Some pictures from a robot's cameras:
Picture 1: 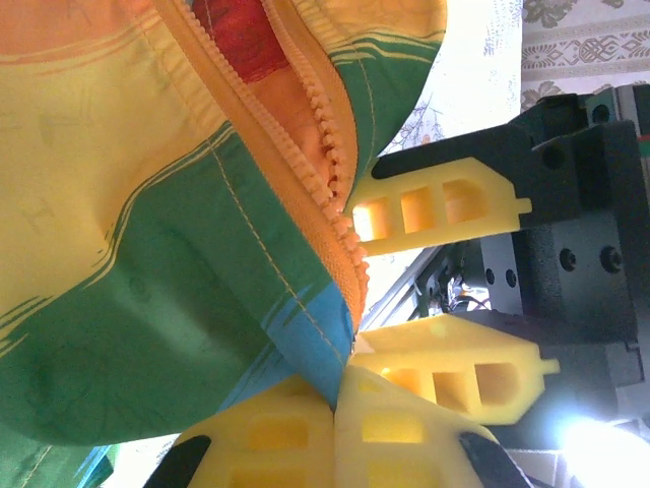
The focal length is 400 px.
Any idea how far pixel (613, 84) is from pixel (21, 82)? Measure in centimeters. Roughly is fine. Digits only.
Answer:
67
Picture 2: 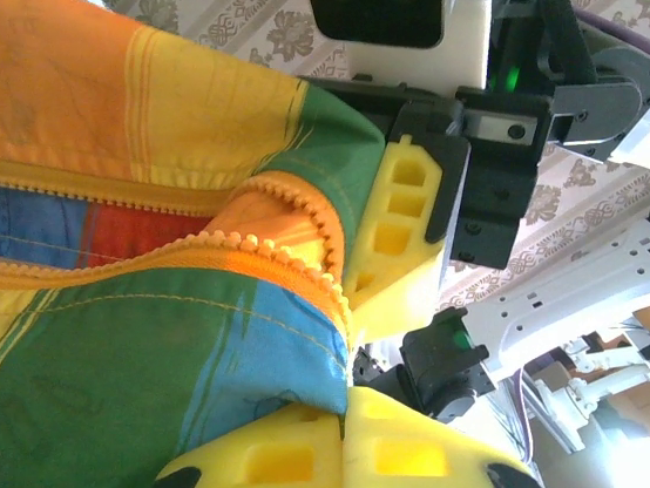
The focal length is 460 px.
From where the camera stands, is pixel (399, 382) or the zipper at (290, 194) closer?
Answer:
zipper at (290, 194)
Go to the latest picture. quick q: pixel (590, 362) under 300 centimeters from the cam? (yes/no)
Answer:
Yes
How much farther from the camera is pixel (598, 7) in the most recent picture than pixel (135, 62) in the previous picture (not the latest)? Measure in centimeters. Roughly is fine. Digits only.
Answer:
46
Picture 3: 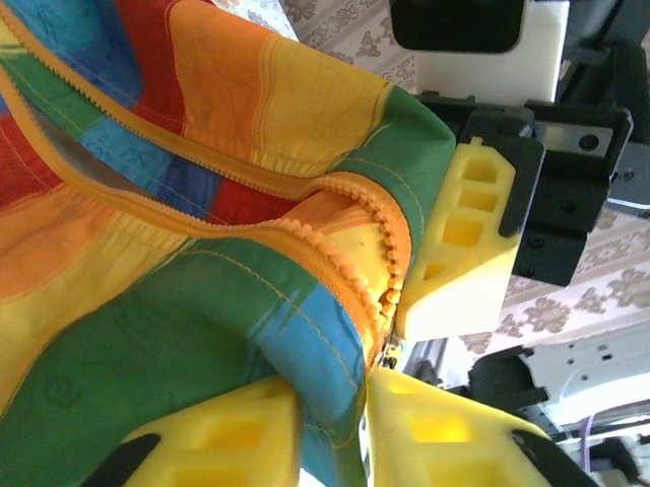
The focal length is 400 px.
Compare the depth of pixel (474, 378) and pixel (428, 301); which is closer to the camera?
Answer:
pixel (428, 301)
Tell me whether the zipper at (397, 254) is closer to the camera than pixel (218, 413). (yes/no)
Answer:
No
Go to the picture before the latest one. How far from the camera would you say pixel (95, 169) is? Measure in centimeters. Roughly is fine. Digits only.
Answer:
14
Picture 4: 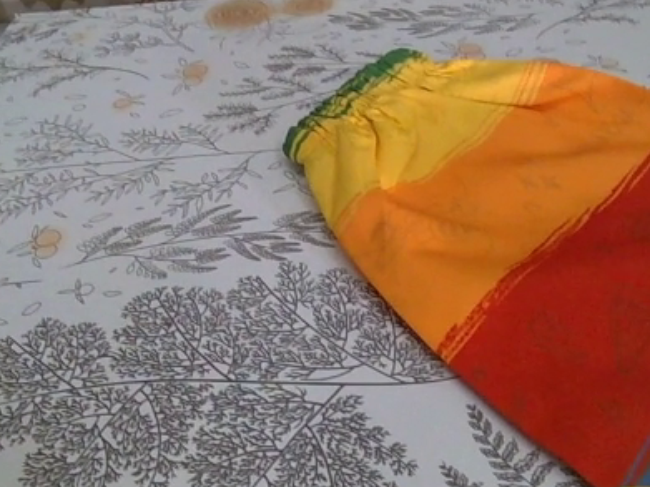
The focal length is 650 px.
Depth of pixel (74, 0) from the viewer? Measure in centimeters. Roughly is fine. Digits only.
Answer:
44
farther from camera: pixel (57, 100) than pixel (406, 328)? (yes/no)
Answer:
Yes
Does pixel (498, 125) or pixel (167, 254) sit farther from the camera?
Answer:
pixel (498, 125)
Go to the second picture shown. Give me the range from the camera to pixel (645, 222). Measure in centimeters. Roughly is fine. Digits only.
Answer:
40
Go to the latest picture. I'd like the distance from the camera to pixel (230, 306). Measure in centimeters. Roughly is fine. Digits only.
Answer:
22
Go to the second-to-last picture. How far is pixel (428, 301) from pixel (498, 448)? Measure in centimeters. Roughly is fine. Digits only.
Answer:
4
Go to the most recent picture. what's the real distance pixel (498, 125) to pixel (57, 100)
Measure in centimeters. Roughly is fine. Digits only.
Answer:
22
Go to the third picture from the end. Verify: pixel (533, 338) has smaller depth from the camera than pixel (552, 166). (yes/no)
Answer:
Yes
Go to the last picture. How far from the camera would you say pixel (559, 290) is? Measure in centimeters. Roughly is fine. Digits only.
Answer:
21
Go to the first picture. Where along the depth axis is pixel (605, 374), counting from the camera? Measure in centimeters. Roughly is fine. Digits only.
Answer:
9
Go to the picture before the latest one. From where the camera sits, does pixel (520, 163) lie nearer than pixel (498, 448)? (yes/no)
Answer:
No
